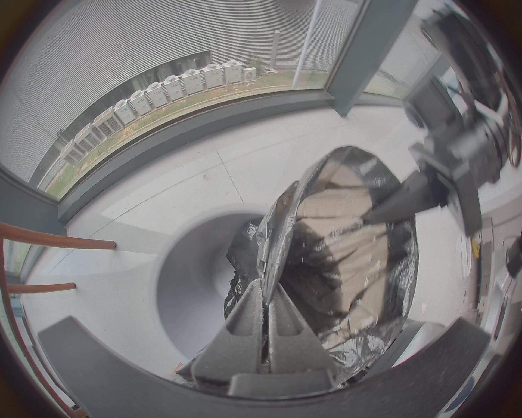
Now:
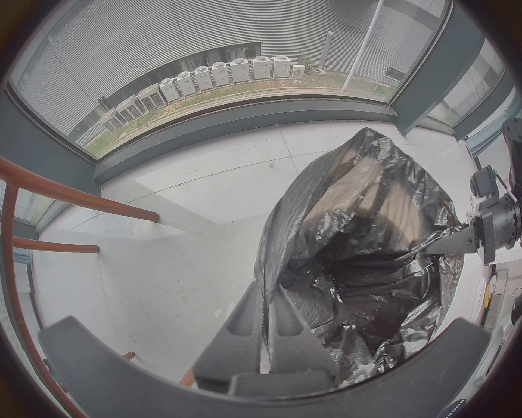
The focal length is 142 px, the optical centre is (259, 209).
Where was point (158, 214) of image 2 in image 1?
[115, 242]
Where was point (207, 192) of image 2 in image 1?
[153, 213]
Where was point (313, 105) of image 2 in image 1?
[243, 109]
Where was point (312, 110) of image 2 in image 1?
[242, 114]
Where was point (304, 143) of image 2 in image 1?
[238, 148]
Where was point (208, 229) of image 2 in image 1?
[159, 246]
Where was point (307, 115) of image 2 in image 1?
[238, 119]
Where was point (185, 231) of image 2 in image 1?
[140, 253]
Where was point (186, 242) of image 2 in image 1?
[143, 262]
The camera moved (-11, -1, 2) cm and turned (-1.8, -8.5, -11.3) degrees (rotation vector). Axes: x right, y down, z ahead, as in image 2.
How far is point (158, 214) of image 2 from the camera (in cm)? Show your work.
Match in image 1: (115, 242)
Lens distortion: too large to triangulate
Depth by eye ≈ 38.0 cm
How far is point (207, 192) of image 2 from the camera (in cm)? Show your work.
Match in image 1: (153, 213)
Lens distortion: too large to triangulate
Depth by eye ≈ 39.7 cm
